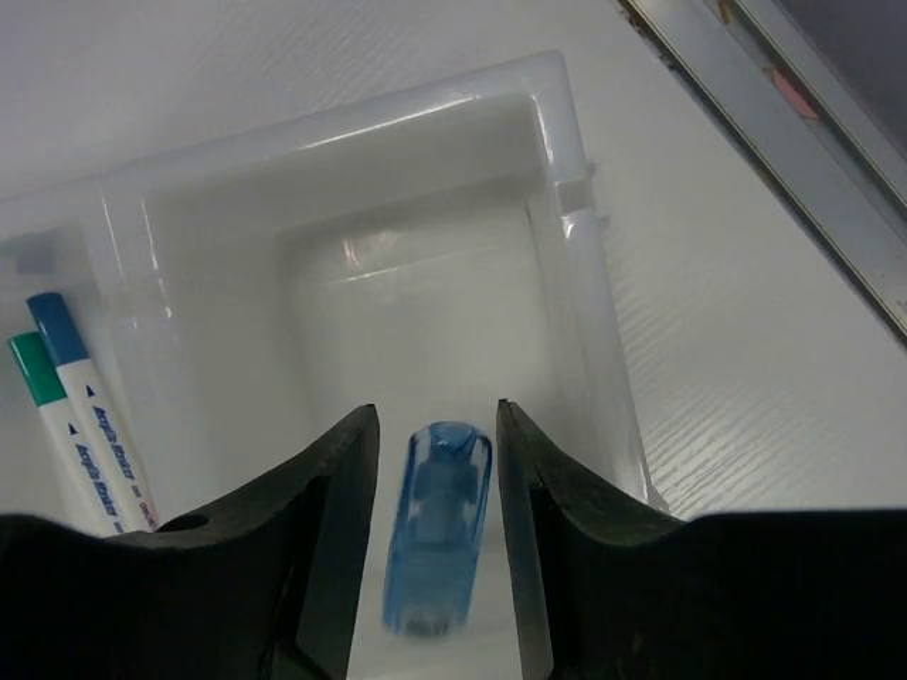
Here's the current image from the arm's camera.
The along-axis distance from the fingertips to the translucent white tray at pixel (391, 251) works out to 8.2 centimeters.
The along-axis distance from the fingertips to the blue cap works out to 6.8 centimeters.
The side offset from the fingertips to the blue cap works out to 15.2 centimeters left.
To line up with the translucent white tray, the gripper must shift left.
